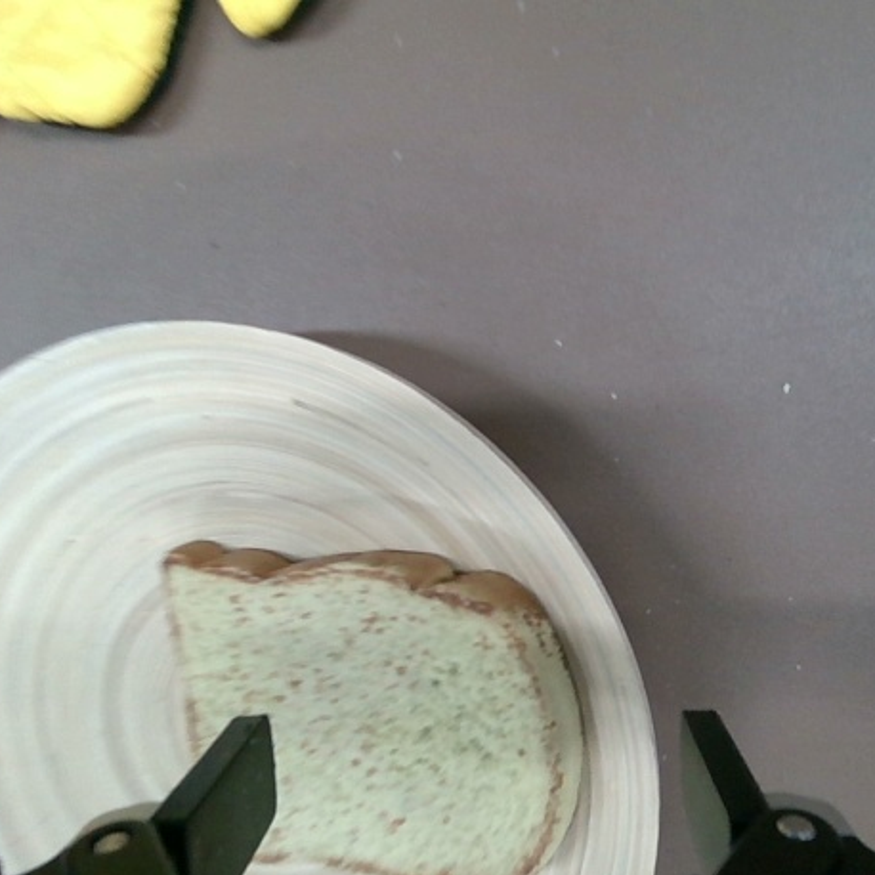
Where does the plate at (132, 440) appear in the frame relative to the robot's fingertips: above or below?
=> above
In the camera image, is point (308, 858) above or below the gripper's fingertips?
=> below
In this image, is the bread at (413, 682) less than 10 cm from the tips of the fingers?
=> yes
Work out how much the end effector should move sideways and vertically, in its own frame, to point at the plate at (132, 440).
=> 121 mm to the left, 57 mm up
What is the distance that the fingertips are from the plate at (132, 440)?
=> about 163 mm
